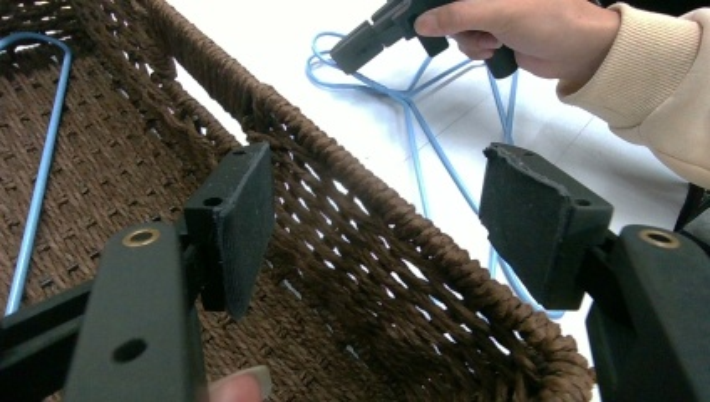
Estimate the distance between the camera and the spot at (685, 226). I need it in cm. 32.1 cm
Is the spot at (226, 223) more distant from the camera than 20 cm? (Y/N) N
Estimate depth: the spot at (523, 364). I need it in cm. 10.7 cm
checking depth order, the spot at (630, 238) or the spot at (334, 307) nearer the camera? the spot at (630, 238)
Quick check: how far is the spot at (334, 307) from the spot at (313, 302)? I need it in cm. 2.1 cm
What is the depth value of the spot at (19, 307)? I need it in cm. 18.2 cm
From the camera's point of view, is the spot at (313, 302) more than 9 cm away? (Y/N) Y
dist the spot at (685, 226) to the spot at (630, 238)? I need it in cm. 34.6 cm
